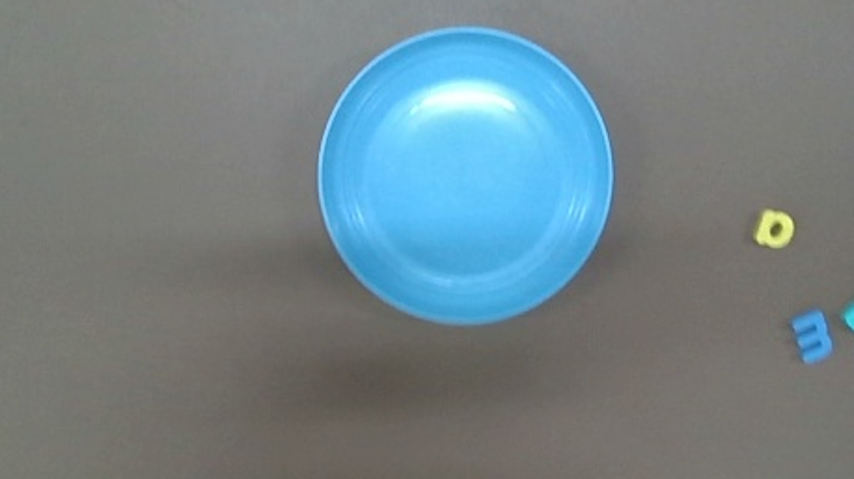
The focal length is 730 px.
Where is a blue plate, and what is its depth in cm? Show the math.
Pixel: (465, 159)
Edge pixels: (466, 28), (466, 323)
Apparent size = 323 - 28 = 295 px
True size ≈ 19.7 cm
Depth = focal length * true size / apparent size = 730 * 19.7 / 295 = 48.7 cm
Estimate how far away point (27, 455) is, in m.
0.543
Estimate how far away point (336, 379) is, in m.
0.538
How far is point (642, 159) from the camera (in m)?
0.508
